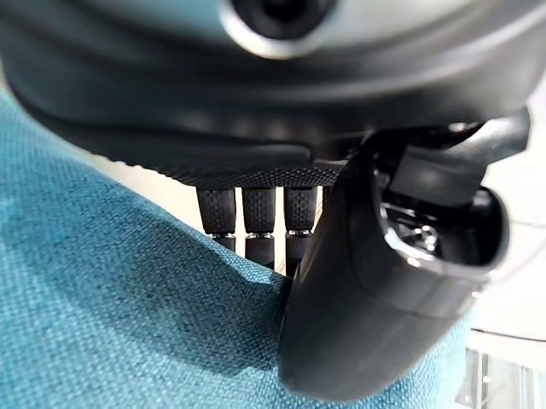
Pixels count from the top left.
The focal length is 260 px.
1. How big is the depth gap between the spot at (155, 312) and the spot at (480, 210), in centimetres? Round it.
I'd say 3cm.
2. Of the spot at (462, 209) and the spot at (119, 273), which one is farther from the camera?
The spot at (119, 273).
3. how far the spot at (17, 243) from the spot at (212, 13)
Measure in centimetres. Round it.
Best guess: 10cm.
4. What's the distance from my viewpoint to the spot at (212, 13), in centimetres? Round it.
It's roughly 4cm from the lens.
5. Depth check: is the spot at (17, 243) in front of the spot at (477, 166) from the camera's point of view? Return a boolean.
false
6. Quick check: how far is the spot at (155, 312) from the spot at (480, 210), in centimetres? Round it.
They're about 10cm apart.
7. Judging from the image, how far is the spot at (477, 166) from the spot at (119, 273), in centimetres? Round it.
Roughly 11cm.
